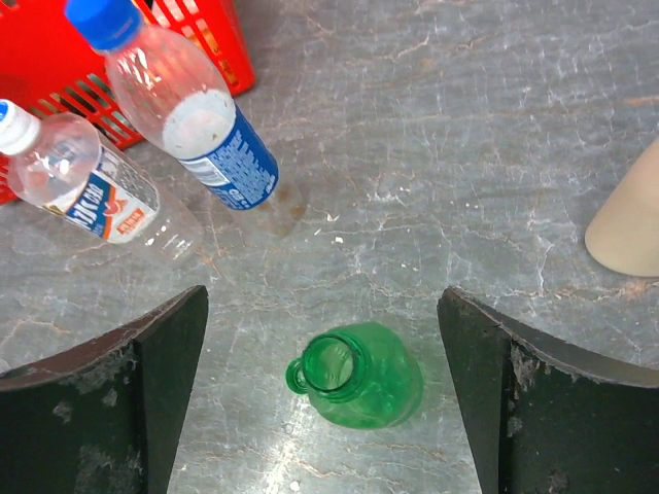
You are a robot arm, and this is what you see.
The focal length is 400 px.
Should the hand be moved left or right to match up with the blue cap located at x=106, y=23?

Left

Should the hand be moved left or right to match up with the green bottle located at x=360, y=378?

Right

How far is the blue cap located at x=106, y=23 in front of your fingers, counting only the gripper's forward direction?

0.125 meters

